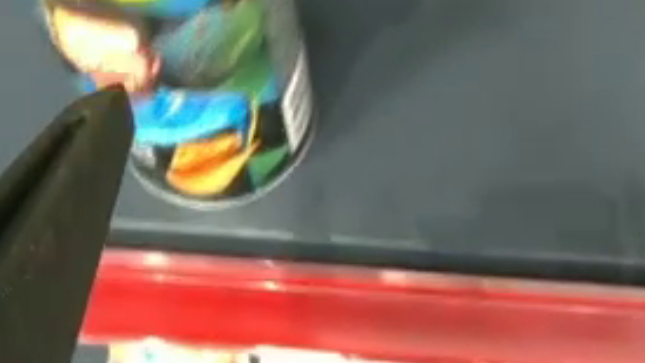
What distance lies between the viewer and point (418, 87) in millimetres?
281

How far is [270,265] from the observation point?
0.837ft

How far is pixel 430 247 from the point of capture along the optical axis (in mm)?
252

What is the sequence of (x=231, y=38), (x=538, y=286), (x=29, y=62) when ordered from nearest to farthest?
(x=231, y=38) → (x=538, y=286) → (x=29, y=62)

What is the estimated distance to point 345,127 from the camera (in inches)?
10.80

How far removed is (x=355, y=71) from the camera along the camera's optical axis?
0.937ft

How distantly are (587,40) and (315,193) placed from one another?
12.1 centimetres

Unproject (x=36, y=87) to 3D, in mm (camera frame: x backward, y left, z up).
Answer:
(-287, 103, 34)

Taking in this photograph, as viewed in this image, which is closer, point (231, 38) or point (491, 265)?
point (231, 38)

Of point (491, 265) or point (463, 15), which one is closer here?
point (491, 265)

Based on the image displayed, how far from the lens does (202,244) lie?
0.258 metres

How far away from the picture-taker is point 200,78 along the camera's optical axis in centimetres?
18.7

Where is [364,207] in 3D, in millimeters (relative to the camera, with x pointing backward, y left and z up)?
(-260, -15, -9)

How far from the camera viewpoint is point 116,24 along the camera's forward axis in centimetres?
16.0

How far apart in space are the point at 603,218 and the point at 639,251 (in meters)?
0.015

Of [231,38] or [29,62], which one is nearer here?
[231,38]

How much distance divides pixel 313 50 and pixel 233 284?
0.304 ft

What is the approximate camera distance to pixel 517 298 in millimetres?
245

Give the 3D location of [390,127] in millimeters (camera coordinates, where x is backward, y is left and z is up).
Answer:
(-274, -25, 19)

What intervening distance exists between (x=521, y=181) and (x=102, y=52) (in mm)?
150

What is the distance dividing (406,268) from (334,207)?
0.103ft

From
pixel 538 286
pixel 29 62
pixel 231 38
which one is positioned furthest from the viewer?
pixel 29 62

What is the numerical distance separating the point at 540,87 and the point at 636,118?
0.036m
